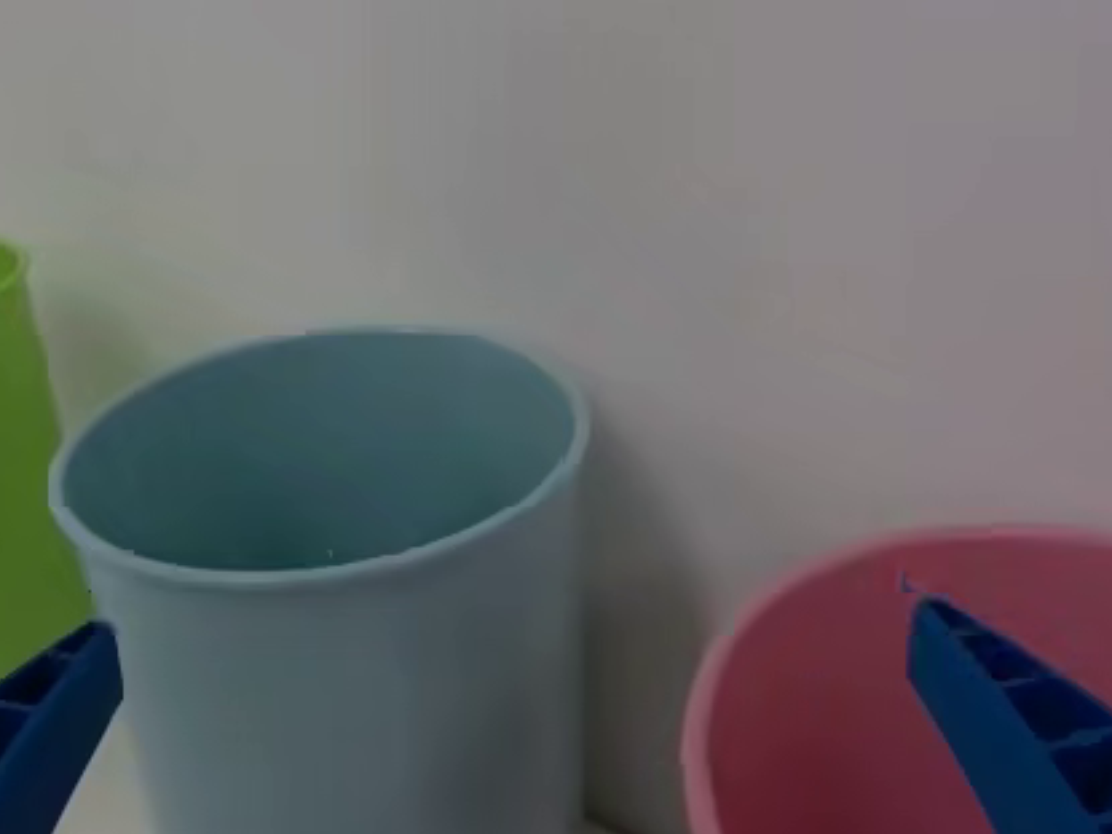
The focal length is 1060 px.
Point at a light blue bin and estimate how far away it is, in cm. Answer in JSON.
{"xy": [346, 636], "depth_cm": 26.7}
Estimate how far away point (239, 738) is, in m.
0.285
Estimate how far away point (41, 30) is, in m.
0.505
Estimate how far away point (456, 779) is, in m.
0.304
